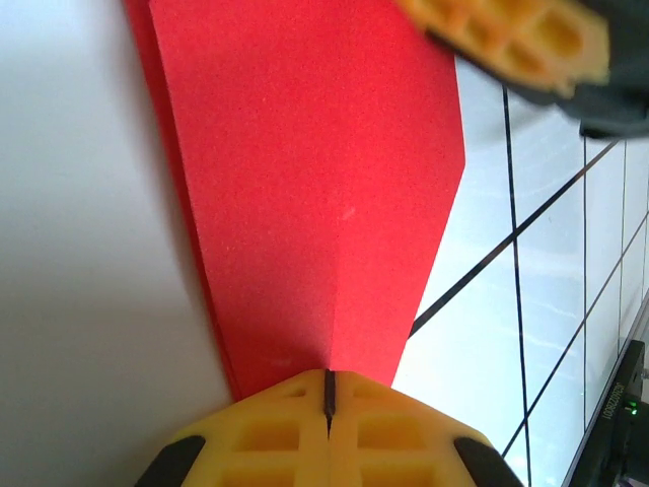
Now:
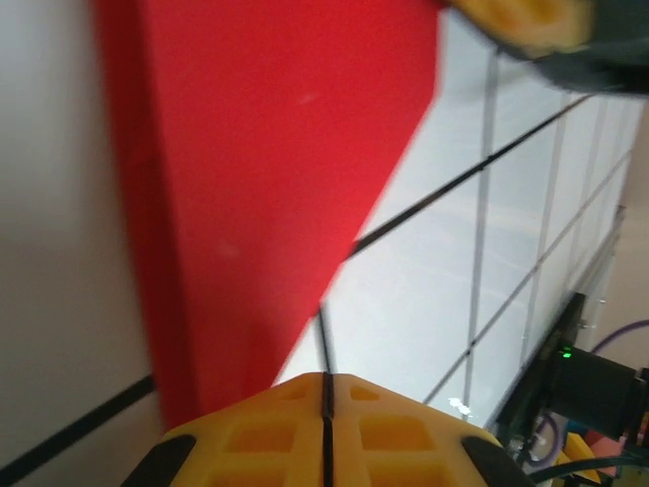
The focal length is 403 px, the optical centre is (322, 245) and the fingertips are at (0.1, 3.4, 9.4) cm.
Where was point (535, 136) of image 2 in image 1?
[565, 193]
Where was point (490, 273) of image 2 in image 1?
[542, 327]
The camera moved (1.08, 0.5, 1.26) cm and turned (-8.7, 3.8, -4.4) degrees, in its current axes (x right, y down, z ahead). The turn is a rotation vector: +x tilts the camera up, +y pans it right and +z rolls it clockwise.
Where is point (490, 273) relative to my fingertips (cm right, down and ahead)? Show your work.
Same point in image 1: (542, 327)
Lens distortion: small
With the camera's turn undone = (542, 327) rotated by (8.7, -3.8, 4.4) degrees = (500, 278)
Parallax in x = 500 - 490 = 10 px
Pixels from centre = 500 - 322 = 178 px
Depth = (focal length × move right - pixels from centre × move ahead) / parallax = (403 × 1.08 - 178 × 1.26) / 10 = (435.24 - 224.28) / 10 = 210.96 / 10 = 21.1 cm
Right of the camera = (x - centre x) × depth / focal length = (490 - 322) × 21.1 / 403 = 8.8 cm
Down from the camera = (y - centre y) × depth / focal length = (273 - 245) × 21.1 / 403 = 1.5 cm
Offset = (right, down, depth) - fingertips = (8.8, 1.5, 21.1) - (0.1, 3.4, 9.4) = (8.7, -1.9, 11.7) cm
Would the fingertips close on that exact spot? no
